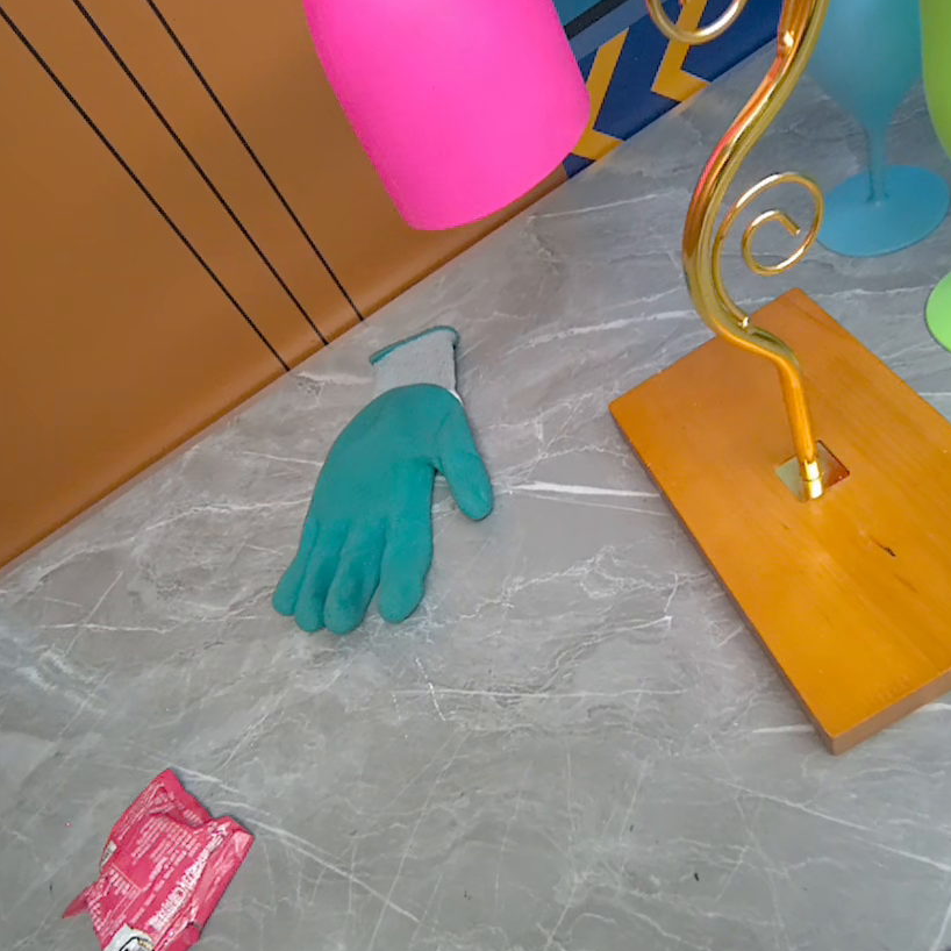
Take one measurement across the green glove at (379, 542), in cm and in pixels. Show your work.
Physical size ≈ 16.4 cm
Endpoints: (336, 632), (454, 391)
Size in pixels = √((454 − 336)² + (632 − 391)²) = 268 px
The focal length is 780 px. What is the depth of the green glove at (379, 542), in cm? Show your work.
Distance from the camera = focal length × physical size ÷ size in pixels = 780 × 16.4 ÷ 268 = 47.7 cm
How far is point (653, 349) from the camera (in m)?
0.473
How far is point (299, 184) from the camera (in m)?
0.571
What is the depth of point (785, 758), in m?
0.318
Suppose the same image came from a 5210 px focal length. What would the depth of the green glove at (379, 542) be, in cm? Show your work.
Distance from the camera = focal length × physical size ÷ size in pixels = 5210 × 16.4 ÷ 268 = 318.8 cm
